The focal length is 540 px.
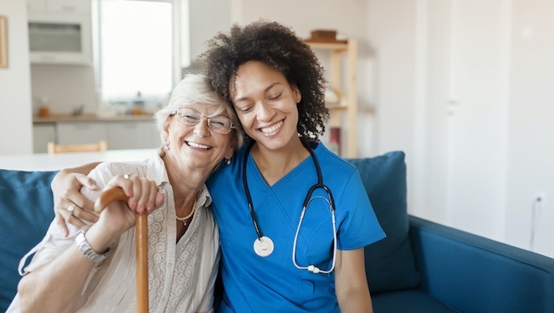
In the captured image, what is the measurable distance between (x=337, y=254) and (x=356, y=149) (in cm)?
368

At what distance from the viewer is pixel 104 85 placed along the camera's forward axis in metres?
6.69

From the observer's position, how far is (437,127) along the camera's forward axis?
431 centimetres

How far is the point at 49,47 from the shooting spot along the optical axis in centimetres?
589

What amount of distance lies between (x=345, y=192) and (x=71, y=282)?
0.69m

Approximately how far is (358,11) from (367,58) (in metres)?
0.43

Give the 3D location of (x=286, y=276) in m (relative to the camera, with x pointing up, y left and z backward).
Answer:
(-0.31, -0.03, -1.42)

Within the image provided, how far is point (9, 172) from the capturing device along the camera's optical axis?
63.5 inches

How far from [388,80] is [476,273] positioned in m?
3.20

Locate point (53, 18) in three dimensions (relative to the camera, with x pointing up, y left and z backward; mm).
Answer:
(1477, 2398, -5801)

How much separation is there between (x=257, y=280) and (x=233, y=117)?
1.46 ft

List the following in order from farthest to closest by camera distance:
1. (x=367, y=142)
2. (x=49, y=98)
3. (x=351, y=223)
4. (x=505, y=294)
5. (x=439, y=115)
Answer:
(x=49, y=98) > (x=367, y=142) > (x=439, y=115) > (x=505, y=294) > (x=351, y=223)

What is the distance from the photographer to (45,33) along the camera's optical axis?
19.2 feet

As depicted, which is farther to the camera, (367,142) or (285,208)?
(367,142)

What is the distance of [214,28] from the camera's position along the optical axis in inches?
236

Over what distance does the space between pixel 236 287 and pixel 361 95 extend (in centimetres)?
378

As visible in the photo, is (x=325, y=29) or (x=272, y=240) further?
(x=325, y=29)

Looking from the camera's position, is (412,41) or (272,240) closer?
(272,240)

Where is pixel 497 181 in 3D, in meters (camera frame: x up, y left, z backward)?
(-0.17, -1.53, -3.75)

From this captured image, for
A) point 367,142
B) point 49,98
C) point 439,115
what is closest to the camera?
point 439,115

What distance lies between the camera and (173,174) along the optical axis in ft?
4.67

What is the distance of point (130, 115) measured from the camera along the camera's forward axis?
620 cm

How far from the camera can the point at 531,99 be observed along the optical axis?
11.1 ft
